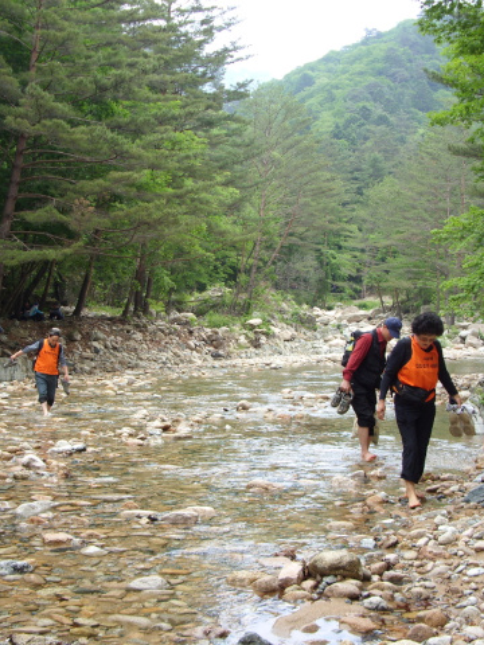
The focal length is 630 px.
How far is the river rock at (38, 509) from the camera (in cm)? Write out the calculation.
Edge pixels: (16, 514), (56, 502)
True span ≈ 36.0 cm
Span in pixels = √((56 − 16)² + (514 − 502)²) = 42 px
Distance = focal length × true span / span in pixels = 630 × 36.0 / 42 = 540.0 cm
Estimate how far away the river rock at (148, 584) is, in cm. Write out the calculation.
Edge pixels: (126, 586), (168, 584)
True span ≈ 26.5 cm
Span in pixels = √((168 − 126)² + (586 − 584)²) = 42 px
Distance = focal length × true span / span in pixels = 630 × 26.5 / 42 = 397.5 cm
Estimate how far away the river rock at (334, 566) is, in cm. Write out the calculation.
Edge pixels: (306, 565), (363, 568)
True span ≈ 36.1 cm
Span in pixels = √((363 − 306)² + (568 − 565)²) = 57 px
Distance = focal length × true span / span in pixels = 630 × 36.1 / 57 = 399.0 cm
